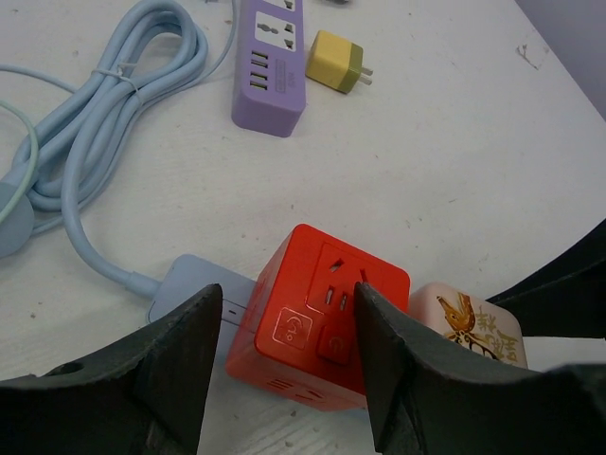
(1) How far back from the lens is point (527,153) (cm)?
Solution: 42.2cm.
(2) how far apart point (80,186) and point (197,162)
[cm]
Solution: 7.4cm.
(3) point (98,139) further than 10cm from cam
True or false?
Solution: True.
(4) Of the two, point (197,162) and point (590,193), which is closest to the camera?
Solution: Point (197,162).
(5) How far from the camera would you say point (23,112) is (cm)?
Solution: 21.8cm.
(6) As seen in the photo, which lies farther from the camera: point (80,186) or point (371,81)?
Solution: Point (371,81).
(7) Please compute the straight-line distance between point (23,112) and point (527,153). [cm]
Solution: 47.0cm.
